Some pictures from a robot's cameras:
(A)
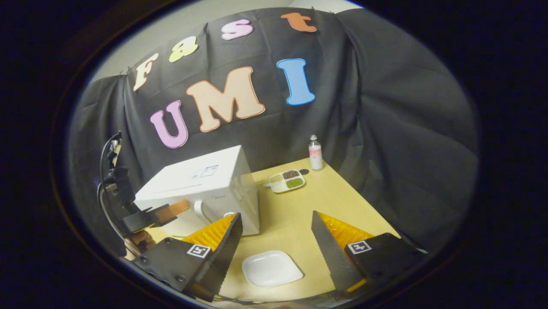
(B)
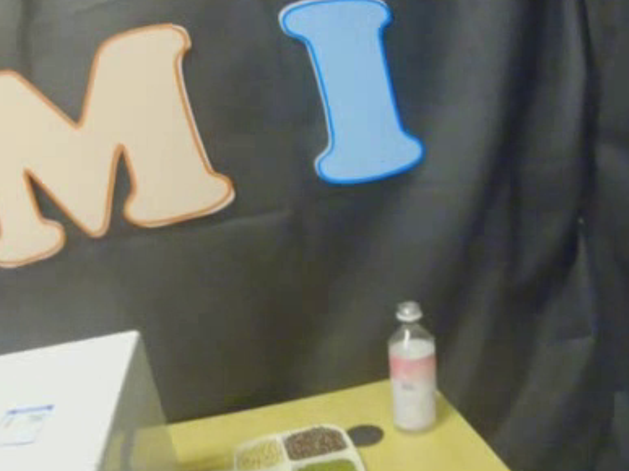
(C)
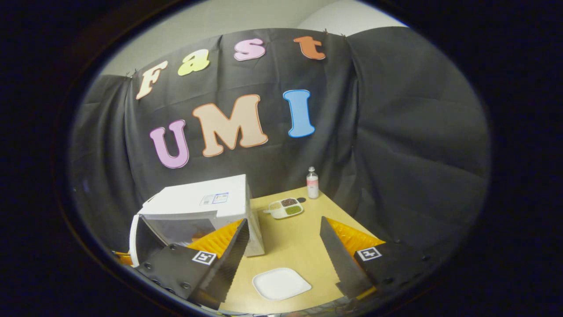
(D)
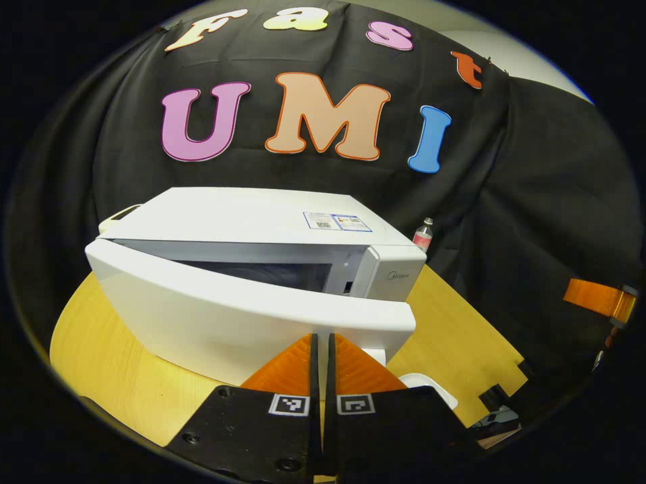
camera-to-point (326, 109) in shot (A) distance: 67.8 centimeters
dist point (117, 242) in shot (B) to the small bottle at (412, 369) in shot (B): 43.9 centimeters
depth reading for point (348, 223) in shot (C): 46.9 centimeters
